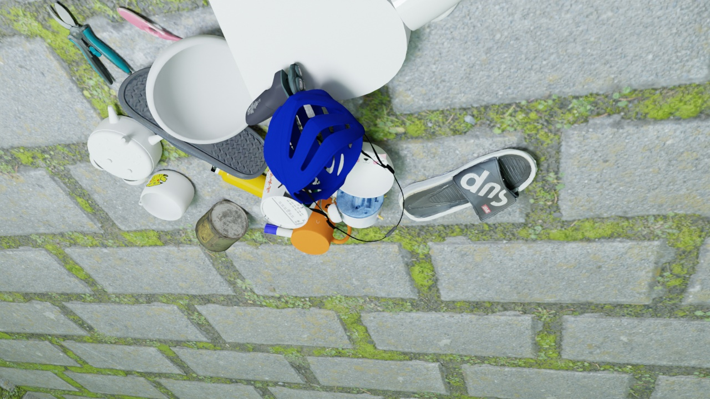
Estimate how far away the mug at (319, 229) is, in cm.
101.7
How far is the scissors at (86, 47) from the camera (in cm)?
83.7
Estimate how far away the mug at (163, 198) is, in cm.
106.0
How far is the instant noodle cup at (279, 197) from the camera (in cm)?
92.7
